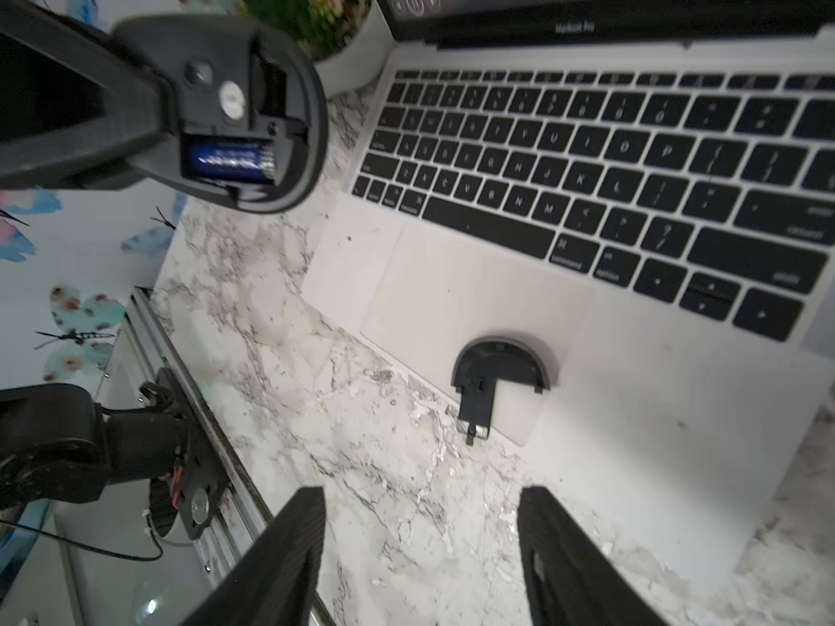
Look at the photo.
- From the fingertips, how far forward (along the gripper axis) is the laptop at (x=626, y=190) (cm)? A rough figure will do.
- 12 centimeters
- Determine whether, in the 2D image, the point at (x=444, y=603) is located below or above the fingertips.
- Below
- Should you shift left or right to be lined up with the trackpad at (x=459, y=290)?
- Right
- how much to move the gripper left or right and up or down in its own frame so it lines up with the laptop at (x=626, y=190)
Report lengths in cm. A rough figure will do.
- 10 centimeters right and 6 centimeters up
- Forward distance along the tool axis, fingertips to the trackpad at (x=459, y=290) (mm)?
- 141 millimeters
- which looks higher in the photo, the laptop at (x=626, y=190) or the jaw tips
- The laptop at (x=626, y=190)
